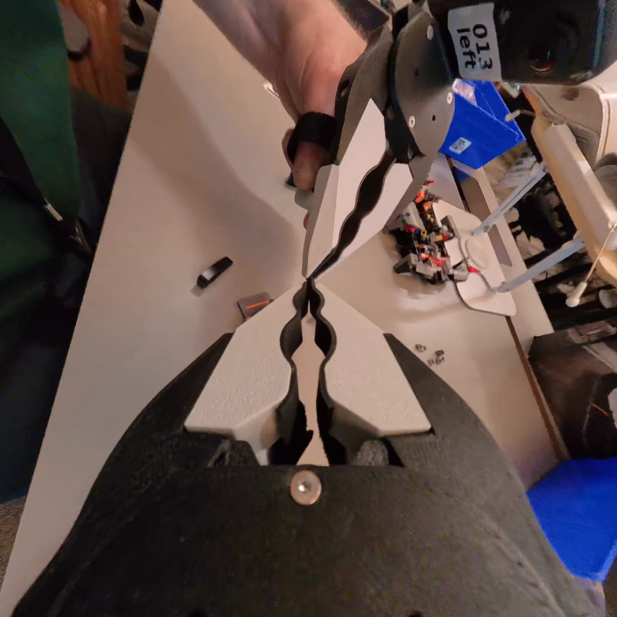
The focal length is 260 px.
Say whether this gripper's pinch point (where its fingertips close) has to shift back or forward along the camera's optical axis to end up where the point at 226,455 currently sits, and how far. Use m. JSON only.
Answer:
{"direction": "back", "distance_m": 0.094}

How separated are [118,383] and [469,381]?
0.390 metres

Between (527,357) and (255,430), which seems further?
(527,357)

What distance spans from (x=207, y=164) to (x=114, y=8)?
1.838ft

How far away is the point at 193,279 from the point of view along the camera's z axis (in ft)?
0.739

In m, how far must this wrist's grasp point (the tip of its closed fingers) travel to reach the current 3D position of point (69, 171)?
0.196

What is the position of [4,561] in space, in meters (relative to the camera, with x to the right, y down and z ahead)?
(-0.630, 0.525, 0.537)

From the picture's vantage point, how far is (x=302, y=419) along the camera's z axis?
224mm

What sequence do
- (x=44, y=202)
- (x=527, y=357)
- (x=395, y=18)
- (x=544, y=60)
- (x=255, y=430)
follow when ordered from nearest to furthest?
(x=255, y=430) → (x=544, y=60) → (x=395, y=18) → (x=44, y=202) → (x=527, y=357)

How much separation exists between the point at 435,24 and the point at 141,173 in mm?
246

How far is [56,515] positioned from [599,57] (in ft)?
1.114

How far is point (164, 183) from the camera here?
0.805 ft

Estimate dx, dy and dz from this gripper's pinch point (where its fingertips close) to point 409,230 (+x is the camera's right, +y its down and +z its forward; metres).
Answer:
(0.142, -0.095, 0.214)

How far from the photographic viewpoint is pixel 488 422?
0.338 meters

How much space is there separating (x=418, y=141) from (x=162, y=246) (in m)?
0.212

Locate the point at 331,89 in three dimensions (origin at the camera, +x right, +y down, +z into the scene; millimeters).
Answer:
(14, -134, 159)

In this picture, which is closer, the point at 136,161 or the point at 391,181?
the point at 391,181

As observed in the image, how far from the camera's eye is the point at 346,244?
16.6cm

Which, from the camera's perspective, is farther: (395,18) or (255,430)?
(395,18)

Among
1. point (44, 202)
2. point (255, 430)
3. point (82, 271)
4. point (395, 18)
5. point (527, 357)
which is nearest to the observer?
point (255, 430)

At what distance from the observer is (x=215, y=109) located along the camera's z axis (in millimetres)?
312

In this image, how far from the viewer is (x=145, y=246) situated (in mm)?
216

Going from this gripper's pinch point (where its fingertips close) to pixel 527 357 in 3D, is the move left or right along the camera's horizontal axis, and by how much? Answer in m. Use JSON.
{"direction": "right", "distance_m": 0.375}

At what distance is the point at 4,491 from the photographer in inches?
8.41

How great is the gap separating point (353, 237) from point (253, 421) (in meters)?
0.133

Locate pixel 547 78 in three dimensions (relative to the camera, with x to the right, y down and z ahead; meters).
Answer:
(0.118, -0.113, 0.127)

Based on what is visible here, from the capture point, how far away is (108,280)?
19.5cm
